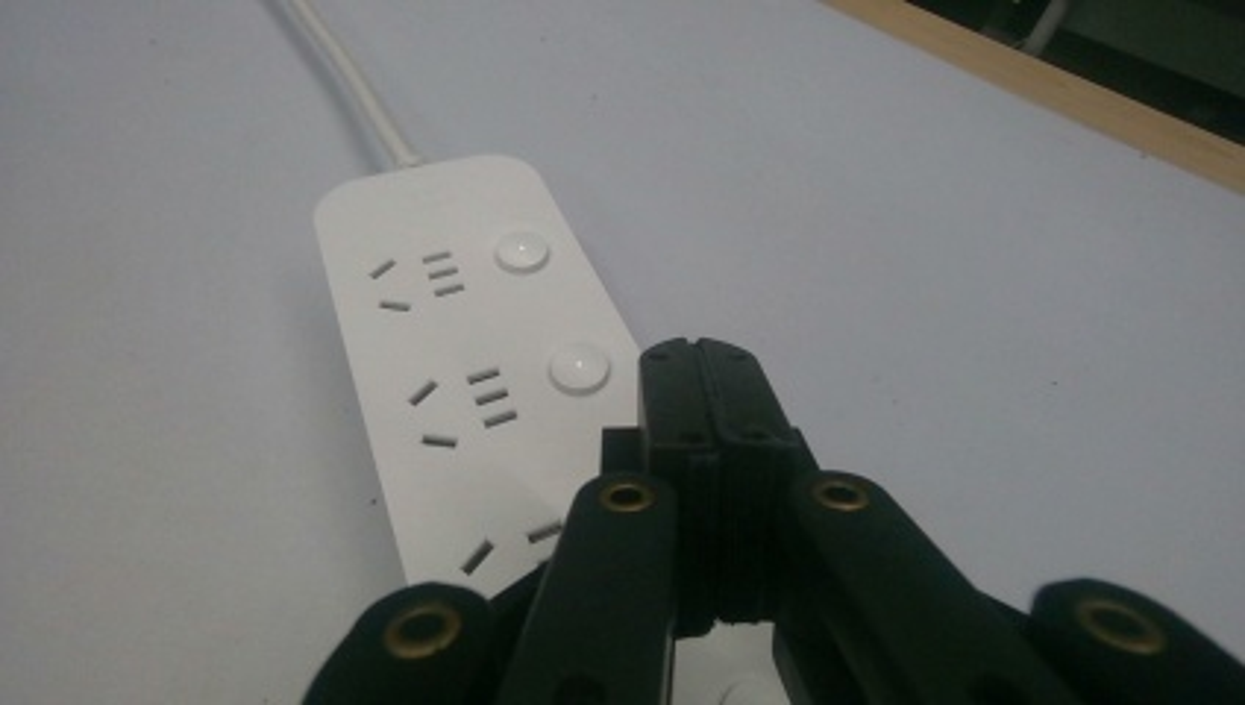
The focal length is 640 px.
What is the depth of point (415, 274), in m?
0.169
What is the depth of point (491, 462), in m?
0.139
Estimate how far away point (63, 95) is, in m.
0.246
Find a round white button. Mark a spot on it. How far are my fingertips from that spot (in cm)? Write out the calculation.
Where the fingertips would meet: at (672, 389), depth ≈ 11.2 cm
Round white button: at (579, 365), depth ≈ 15.4 cm
Ahead = object depth - fingertip depth = 15.4 - 11.2 = 4.2 cm
Right of the fingertips ≈ -1.9 cm
Down from the fingertips ≈ -0.3 cm
Total distance = √(ahead² + right² + down²) = √(4.2² + (-1.9)² + (-0.3)²) = 4.6 cm
